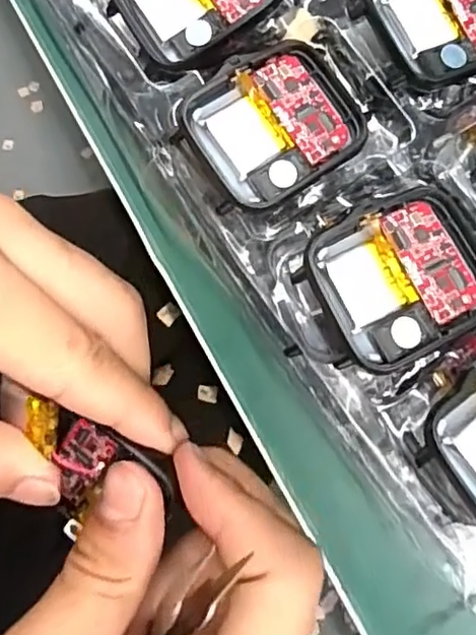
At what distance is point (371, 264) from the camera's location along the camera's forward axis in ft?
0.493

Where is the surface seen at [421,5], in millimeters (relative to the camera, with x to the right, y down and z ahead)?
(51, -87, 145)

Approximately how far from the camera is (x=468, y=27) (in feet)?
0.476

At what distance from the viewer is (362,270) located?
5.91 inches

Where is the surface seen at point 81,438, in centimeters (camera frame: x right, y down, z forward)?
(-4.5, 3.1, 19.7)

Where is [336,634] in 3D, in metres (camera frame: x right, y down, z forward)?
(0.143, 0.402, 0.947)

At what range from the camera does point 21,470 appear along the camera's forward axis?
189 mm

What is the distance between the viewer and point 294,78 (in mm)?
150

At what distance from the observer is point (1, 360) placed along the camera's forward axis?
0.526 feet

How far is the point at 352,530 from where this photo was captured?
21.1cm

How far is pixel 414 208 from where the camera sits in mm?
150

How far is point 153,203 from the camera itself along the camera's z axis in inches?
8.33
